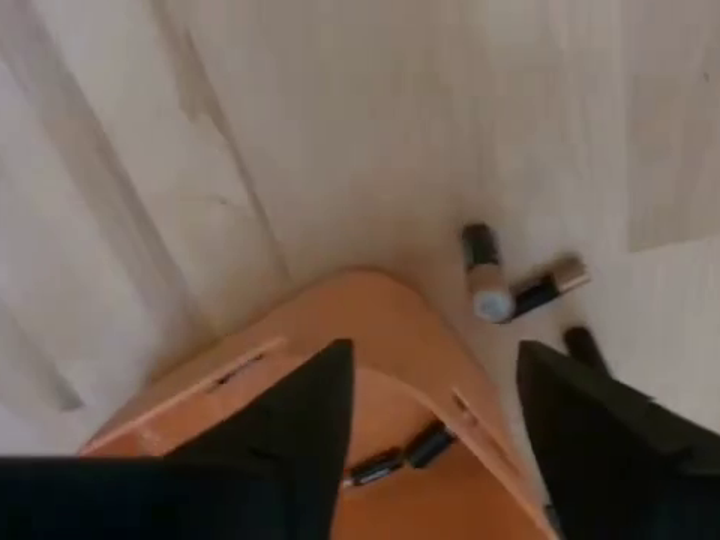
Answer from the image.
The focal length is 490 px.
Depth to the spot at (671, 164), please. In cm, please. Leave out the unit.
16.4
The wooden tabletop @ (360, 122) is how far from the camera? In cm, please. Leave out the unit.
16.7
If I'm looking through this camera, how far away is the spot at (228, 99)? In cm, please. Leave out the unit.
16.8
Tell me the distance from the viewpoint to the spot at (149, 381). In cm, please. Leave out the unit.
24.4
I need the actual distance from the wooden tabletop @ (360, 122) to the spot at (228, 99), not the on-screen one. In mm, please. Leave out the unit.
45
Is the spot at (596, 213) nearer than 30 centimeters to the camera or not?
yes
